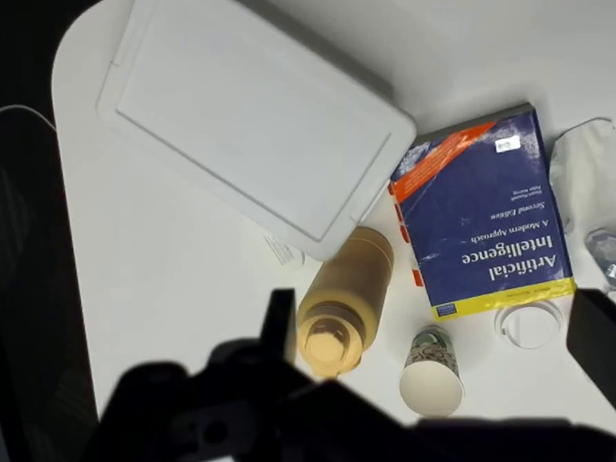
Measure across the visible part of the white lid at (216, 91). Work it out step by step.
Actual size ≈ 32.7 cm
Endpoints: (126, 31), (375, 197)
Apparent size = √((375 - 126)² + (197 - 31)²) = 299 px
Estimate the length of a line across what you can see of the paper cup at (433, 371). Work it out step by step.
Actual size ≈ 7.7 cm
Endpoints: (399, 380), (457, 366)
Apparent size = √((457 - 399)² + (380 - 366)²) = 60 px
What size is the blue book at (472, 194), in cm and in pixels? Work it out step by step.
Actual size ≈ 24.3 cm
Endpoints: (457, 125), (498, 307)
Apparent size = √((498 - 457)² + (307 - 125)²) = 187 px
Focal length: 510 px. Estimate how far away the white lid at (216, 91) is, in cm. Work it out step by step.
Distance from the camera = focal length × actual size / apparent size = 510 × 32.7 / 299 = 55.8 cm
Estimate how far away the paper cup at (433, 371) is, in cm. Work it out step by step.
Distance from the camera = focal length × actual size / apparent size = 510 × 7.7 / 60 = 65.5 cm
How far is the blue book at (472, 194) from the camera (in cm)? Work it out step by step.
Distance from the camera = focal length × actual size / apparent size = 510 × 24.3 / 187 = 66.3 cm
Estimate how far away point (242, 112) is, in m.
0.564
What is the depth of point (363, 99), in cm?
53.7
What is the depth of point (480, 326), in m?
0.733
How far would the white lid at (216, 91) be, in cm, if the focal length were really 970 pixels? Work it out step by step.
Distance from the camera = focal length × actual size / apparent size = 970 × 32.7 / 299 = 106.1 cm
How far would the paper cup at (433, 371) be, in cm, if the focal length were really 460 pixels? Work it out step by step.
Distance from the camera = focal length × actual size / apparent size = 460 × 7.7 / 60 = 59.0 cm
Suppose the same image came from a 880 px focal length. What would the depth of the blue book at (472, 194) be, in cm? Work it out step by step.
Distance from the camera = focal length × actual size / apparent size = 880 × 24.3 / 187 = 114.4 cm
